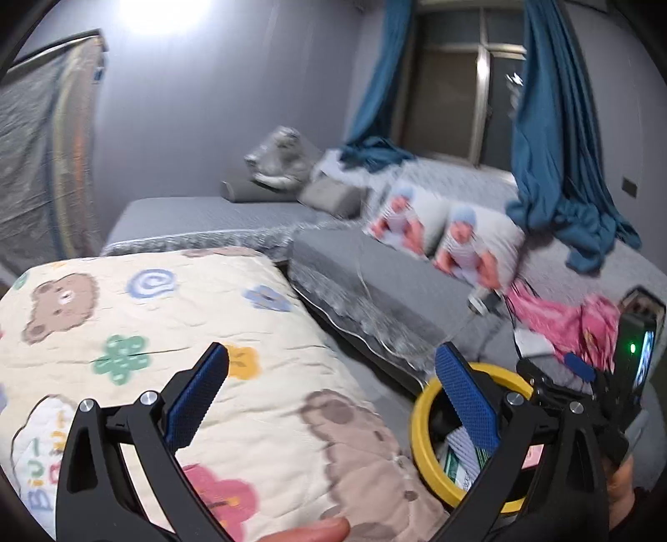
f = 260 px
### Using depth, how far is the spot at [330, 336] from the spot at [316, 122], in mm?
1961

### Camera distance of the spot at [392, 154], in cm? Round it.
169

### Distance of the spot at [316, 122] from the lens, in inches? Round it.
84

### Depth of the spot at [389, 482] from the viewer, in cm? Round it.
17

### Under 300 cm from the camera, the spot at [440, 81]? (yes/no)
yes

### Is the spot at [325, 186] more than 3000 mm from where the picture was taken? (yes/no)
no

